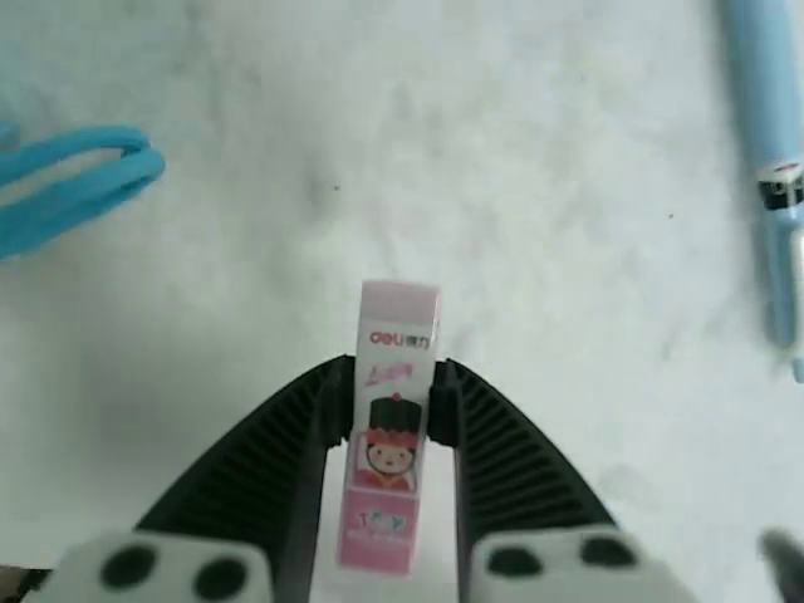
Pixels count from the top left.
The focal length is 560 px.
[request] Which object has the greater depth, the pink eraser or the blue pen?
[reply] blue pen
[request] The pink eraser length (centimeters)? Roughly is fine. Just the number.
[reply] 7
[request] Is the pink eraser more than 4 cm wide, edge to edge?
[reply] no
